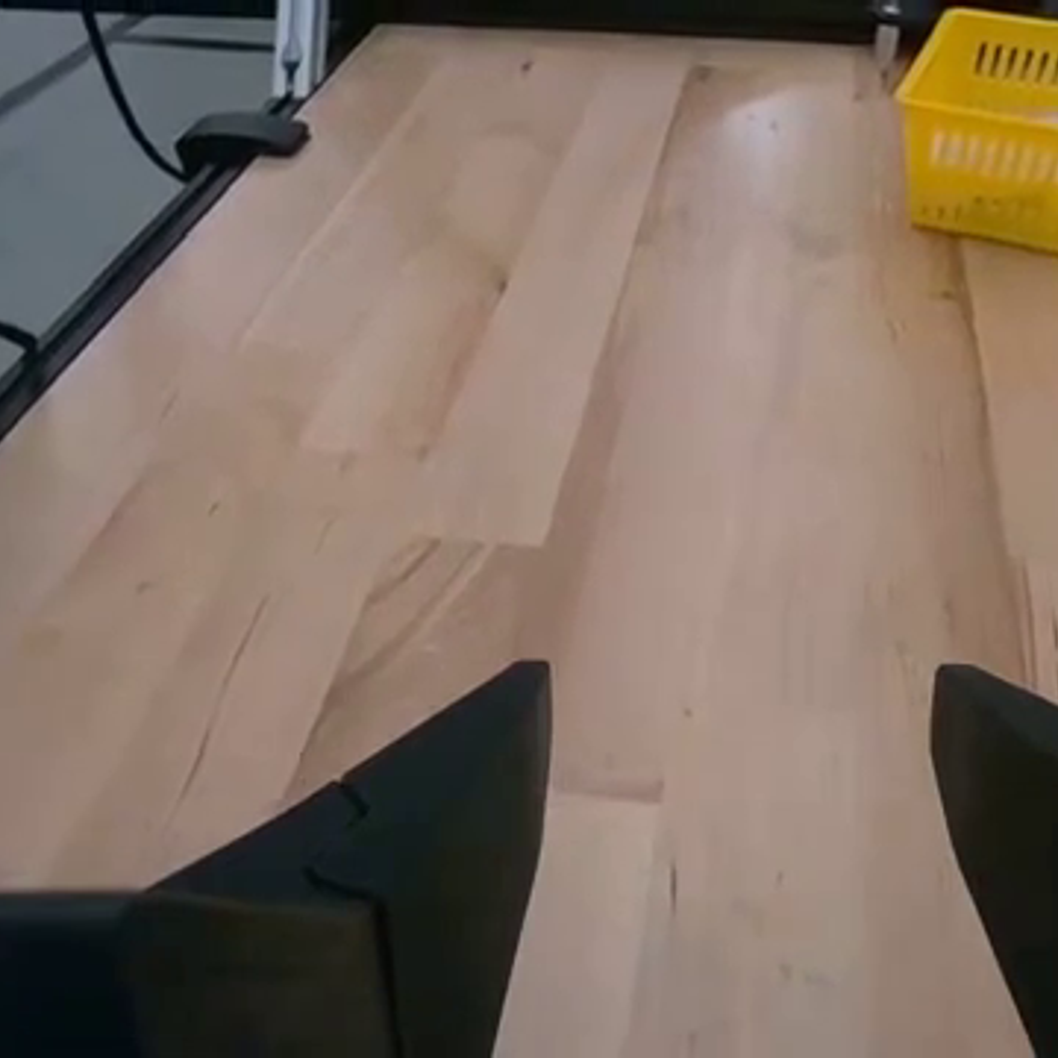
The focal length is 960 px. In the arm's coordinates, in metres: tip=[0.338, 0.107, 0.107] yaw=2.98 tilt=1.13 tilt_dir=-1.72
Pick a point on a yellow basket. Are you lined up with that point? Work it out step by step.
Yellow basket: pixel (1033, 92)
Where the gripper would land if lowered straight down: (725, 1037)
Error right in the picture ~ 0.156 m
Error up in the picture ~ 0.396 m
Picture right, in the arm's axes = (cos(yaw), sin(yaw)) = (cos(2.98), sin(2.98)) = (-0.987, 0.161)
Picture up, in the arm's axes = (-sin(yaw), cos(yaw)) = (-0.161, -0.987)
Move = error right * picture right + error up * picture up = 0.156 * (-0.987, 0.161) + 0.396 * (-0.161, -0.987) = (-0.218, -0.366) m
Goal = tip + move = (0.338, 0.107) + (-0.218, -0.366) = (0.120, -0.259) m
Length of the move = sqrt((-0.218)**2 + (-0.366)**2) = 0.426 m
Lined up (within 0.02 m)? 0.426 >= 0.02, so no
